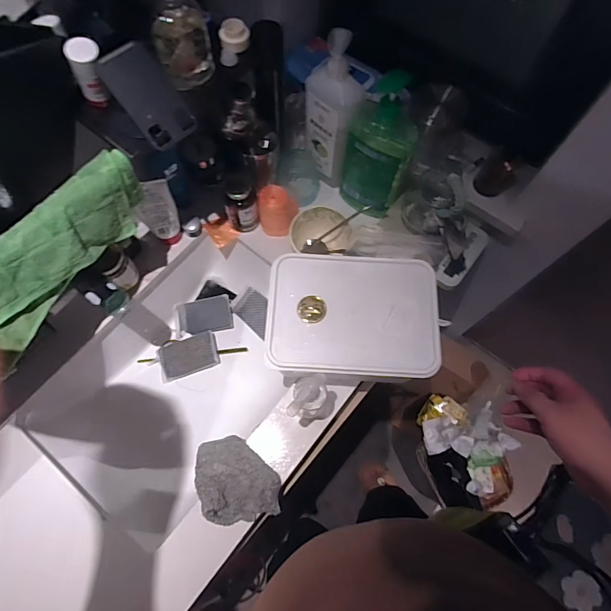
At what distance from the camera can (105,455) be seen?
2.406 feet

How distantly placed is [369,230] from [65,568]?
68.4 cm

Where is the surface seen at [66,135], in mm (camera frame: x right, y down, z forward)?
(-325, -232, 548)

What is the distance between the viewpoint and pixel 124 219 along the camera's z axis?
0.589m

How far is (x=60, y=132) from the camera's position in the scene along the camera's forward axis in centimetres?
53.8

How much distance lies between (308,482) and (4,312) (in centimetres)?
106.2

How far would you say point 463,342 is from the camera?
3.865ft

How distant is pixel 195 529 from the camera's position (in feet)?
2.023

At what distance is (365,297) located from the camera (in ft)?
2.021

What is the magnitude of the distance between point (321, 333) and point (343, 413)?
8.13 inches

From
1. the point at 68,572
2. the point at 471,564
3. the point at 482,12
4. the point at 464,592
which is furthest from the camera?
the point at 482,12

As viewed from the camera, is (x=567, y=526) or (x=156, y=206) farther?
(x=567, y=526)

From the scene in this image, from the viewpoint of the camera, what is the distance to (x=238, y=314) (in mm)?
859

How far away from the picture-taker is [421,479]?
50.96 inches

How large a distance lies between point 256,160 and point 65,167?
0.306 m

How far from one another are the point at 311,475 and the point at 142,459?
714mm

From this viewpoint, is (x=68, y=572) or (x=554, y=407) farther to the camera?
(x=68, y=572)

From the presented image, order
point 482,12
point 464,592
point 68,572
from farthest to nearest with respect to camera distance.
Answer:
1. point 482,12
2. point 68,572
3. point 464,592

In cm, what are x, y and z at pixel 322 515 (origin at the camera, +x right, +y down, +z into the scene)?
(5.4, 68.1, 130.3)

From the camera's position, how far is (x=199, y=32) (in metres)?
0.517

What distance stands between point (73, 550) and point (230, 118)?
717 mm

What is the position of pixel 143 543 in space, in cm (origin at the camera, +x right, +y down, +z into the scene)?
(-25.2, 36.9, 62.5)

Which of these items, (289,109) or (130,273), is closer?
(130,273)
